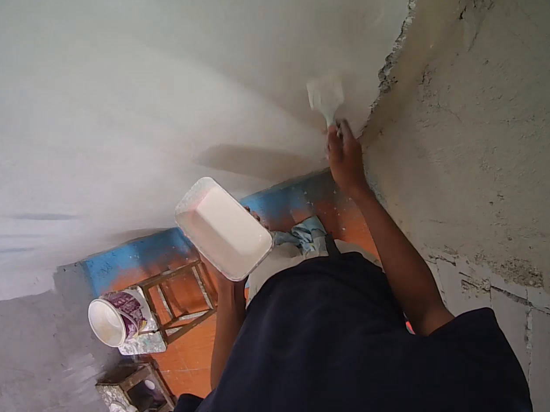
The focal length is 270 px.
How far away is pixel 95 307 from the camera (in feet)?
2.642

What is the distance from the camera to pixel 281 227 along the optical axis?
1.526 meters

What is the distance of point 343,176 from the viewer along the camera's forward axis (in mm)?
462

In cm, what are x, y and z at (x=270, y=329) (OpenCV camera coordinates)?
(-0.6, 17.8, 36.0)

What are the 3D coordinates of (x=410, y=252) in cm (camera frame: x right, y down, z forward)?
(23.6, 8.3, 42.4)

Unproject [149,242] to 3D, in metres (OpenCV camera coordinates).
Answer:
(-0.875, 0.264, 1.731)

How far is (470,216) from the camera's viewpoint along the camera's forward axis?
0.603 meters

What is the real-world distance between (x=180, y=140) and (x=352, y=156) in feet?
1.095

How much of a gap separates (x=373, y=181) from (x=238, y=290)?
3.705ft

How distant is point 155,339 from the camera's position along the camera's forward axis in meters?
0.943

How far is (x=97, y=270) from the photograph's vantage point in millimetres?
1774

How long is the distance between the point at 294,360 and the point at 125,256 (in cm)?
191.0

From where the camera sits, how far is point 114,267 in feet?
5.772

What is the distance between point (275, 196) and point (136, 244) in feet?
3.522

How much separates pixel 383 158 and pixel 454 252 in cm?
53.8

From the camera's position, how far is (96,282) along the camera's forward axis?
1.760m

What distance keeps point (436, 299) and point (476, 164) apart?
33.2cm

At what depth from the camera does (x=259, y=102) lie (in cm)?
45.6
